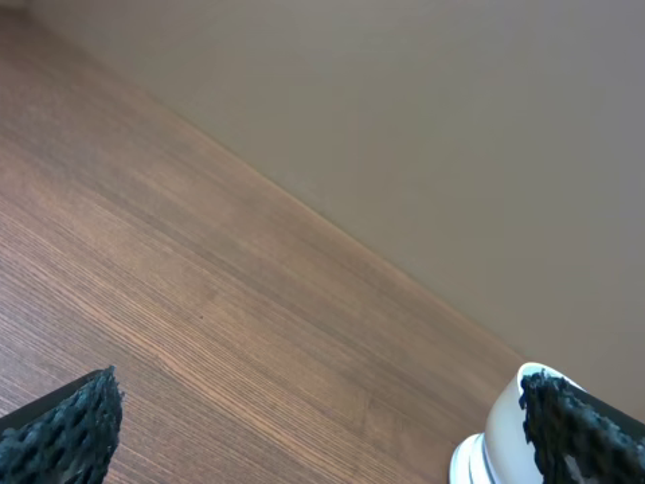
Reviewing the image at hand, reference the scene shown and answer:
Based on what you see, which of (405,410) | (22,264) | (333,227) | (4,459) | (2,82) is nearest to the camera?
(4,459)

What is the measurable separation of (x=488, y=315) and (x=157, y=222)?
1.572ft

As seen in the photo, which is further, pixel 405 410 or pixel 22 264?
pixel 405 410

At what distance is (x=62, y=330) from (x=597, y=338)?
0.67 meters

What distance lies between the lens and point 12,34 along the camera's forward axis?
1.726ft

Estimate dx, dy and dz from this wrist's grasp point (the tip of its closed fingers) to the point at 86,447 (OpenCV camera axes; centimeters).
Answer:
(-4.7, 0.6, -1.0)

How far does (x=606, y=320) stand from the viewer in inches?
23.96

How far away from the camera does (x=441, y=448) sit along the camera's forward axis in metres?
0.38

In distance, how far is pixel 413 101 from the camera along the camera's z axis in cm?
54.9

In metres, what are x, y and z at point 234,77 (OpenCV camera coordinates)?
(-0.116, -0.217, 0.578)

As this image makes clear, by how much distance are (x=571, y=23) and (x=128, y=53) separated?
1.823 feet

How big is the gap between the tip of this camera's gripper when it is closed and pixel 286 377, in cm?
26.1

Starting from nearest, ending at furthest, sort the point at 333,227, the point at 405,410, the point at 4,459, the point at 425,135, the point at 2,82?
the point at 4,459 < the point at 405,410 < the point at 2,82 < the point at 425,135 < the point at 333,227

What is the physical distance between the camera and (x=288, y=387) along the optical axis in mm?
335

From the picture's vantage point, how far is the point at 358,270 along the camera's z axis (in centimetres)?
55.6

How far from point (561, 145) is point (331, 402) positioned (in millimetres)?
427

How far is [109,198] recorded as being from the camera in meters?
0.39

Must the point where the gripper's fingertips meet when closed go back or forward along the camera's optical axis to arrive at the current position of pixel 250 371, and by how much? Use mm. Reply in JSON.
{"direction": "forward", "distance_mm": 231}

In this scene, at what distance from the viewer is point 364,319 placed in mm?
476

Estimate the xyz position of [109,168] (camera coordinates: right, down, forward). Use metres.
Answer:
(-0.206, -0.071, 0.426)

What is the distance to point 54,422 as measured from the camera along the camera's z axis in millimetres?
75

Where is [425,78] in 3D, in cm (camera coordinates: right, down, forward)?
(12.8, -20.2, 53.7)

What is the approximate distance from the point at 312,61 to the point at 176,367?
1.363ft

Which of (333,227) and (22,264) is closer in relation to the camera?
(22,264)

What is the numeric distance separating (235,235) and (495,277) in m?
0.38

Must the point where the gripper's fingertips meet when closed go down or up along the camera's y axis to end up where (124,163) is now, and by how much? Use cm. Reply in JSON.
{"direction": "up", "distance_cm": 11.4}

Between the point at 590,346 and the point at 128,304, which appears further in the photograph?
the point at 590,346
